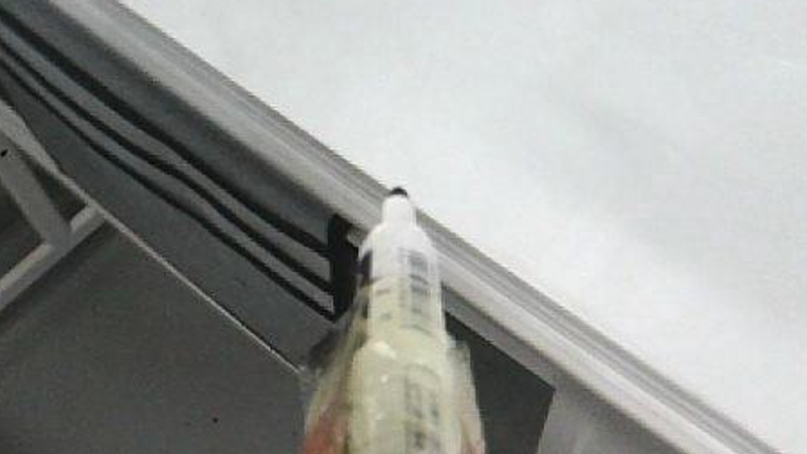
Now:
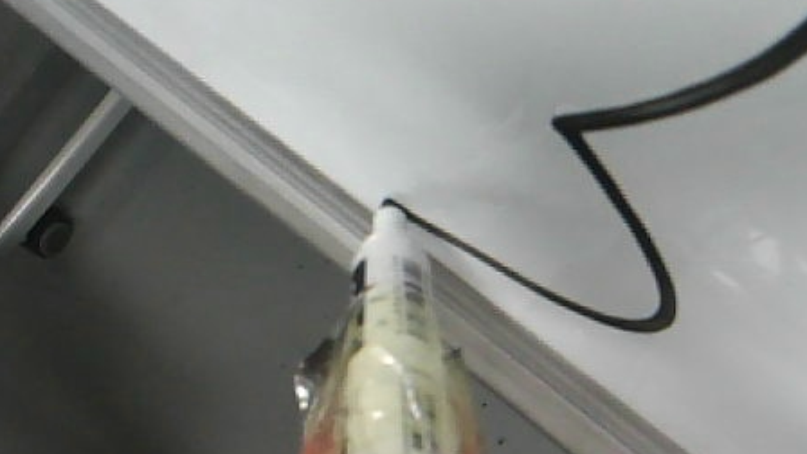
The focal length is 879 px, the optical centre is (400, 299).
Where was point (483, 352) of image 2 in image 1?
hidden
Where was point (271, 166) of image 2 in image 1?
[275, 131]
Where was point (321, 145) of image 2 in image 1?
[311, 111]
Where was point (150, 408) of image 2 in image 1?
out of view
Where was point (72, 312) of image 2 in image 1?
out of view
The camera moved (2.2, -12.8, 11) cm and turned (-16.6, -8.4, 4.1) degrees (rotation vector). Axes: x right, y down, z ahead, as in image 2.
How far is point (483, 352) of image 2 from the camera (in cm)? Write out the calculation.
In image 1: hidden, so can't triangulate
Estimated depth ≈ 18.8 cm
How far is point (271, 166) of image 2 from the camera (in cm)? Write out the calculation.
In image 1: (275, 131)
Lens distortion: small
Without the rotation = (275, 131) rotated by (16.6, 8.4, -4.1) degrees = (377, -147)
Shift in y = -147 − 166 = -313 px
Pixels from centre = -147 − 299 = -446 px
Depth = (focal length × move down − pixels from centre × move ahead) / shift = (879 × (-12.8) − (-446) × 11) / (-313) = (-11251.2 − (-4906)) / (-313) = -6345.2 / (-313) = 20.3 cm
